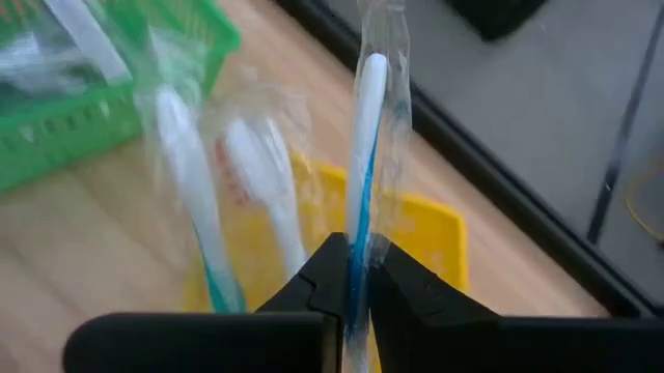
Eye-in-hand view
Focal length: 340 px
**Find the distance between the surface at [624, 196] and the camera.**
Around 1694 mm

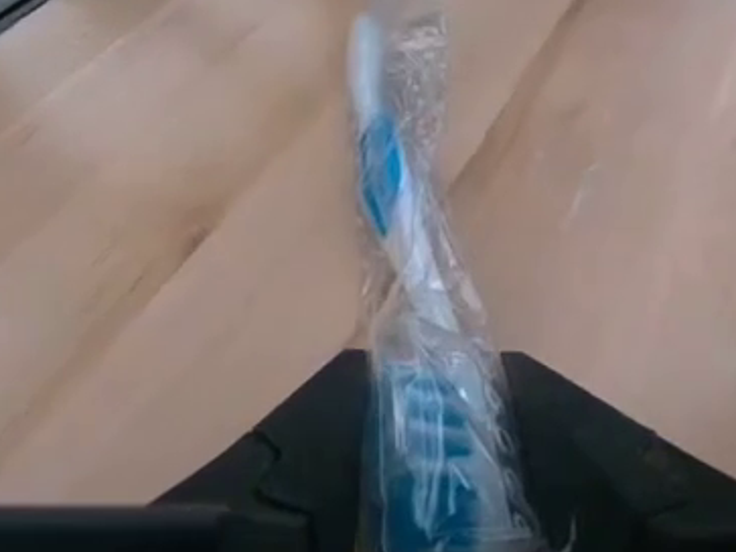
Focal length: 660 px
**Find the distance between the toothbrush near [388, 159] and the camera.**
Around 135 mm

